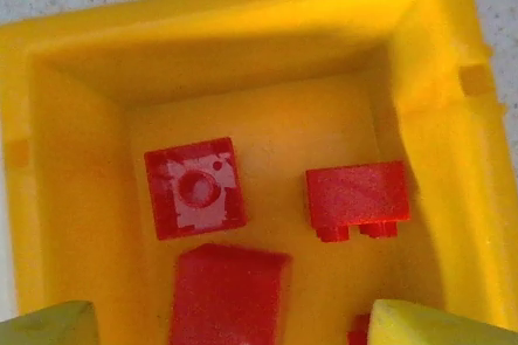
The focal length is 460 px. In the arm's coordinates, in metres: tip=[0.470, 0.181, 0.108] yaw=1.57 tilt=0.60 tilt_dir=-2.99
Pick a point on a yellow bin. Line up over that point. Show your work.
Yellow bin: at (356, 62)
Where the gripper would land: (249, 283)
Gap right in the image ≈ 0.040 m
Gap up in the image ≈ 0.077 m
Image right, in the arm's axes = (cos(yaw), sin(yaw)) = (cos(1.57), sin(1.57)) = (0.001, 1.000)
Image up, in the arm's axes = (-sin(yaw), cos(yaw)) = (-1.000, 0.001)
Move = gap right · image right + gap up · image up = 0.040 · (0.001, 1.000) + 0.077 · (-1.000, 0.001) = (-0.077, 0.040) m
Target = tip + move = (0.470, 0.181) + (-0.077, 0.040) = (0.393, 0.221) m
Length of the move = √((-0.077)² + 0.040²) = 0.087 m
Already lined up (within 0.02 m)? 0.087 ≥ 0.02, so no
